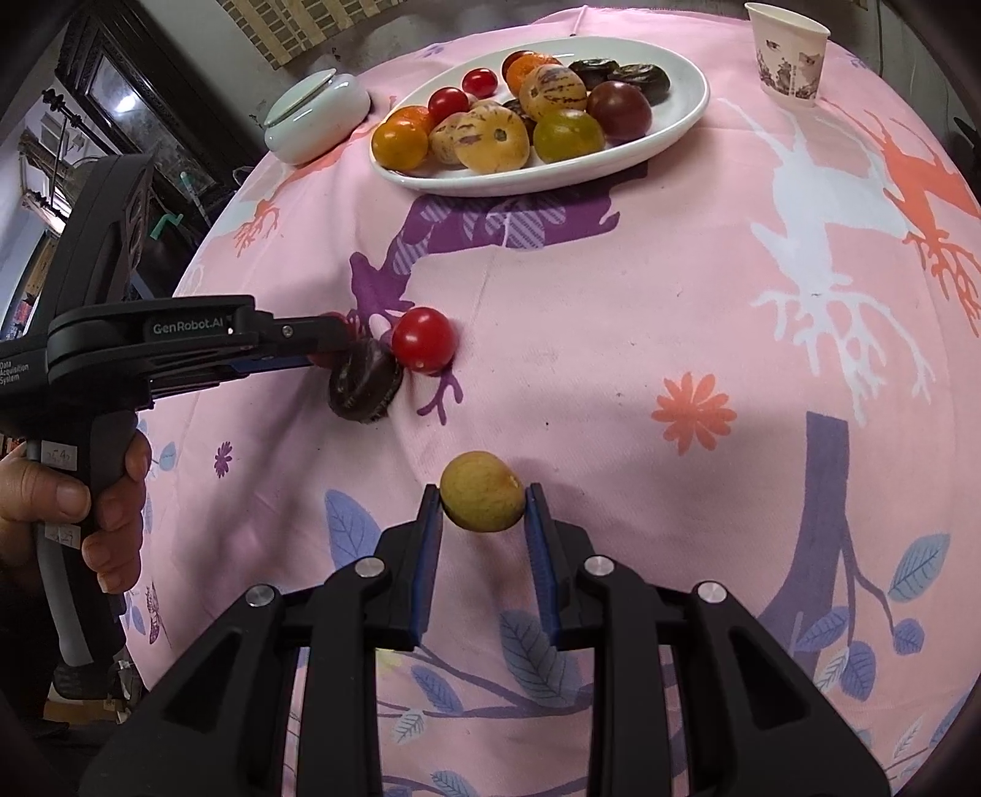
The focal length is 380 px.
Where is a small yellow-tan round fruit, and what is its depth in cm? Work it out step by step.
Pixel: (482, 503)
Edges: (440, 492), (524, 492)
Span in the image = 524 - 440 = 84 px
Actual span ≈ 2.6 cm
Distance from the camera = focal length × actual span / span in the image = 380 × 2.6 / 84 = 11.8 cm
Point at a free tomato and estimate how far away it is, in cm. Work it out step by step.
Pixel: (423, 341)
Edges: (394, 327), (455, 354)
Span in the image = √((455 - 394)² + (354 - 327)²) = 67 px
Actual span ≈ 3.0 cm
Distance from the camera = focal length × actual span / span in the image = 380 × 3.0 / 67 = 17.0 cm
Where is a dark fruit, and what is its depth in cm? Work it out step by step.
Pixel: (364, 389)
Edges: (343, 418), (384, 344)
Span in the image = √((384 - 343)² + (418 - 344)²) = 85 px
Actual span ≈ 3.9 cm
Distance from the camera = focal length × actual span / span in the image = 380 × 3.9 / 85 = 17.4 cm
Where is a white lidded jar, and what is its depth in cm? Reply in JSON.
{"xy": [316, 116], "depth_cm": 29.6}
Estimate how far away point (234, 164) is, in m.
0.95
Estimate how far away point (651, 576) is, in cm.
11.6
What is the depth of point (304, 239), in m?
0.27
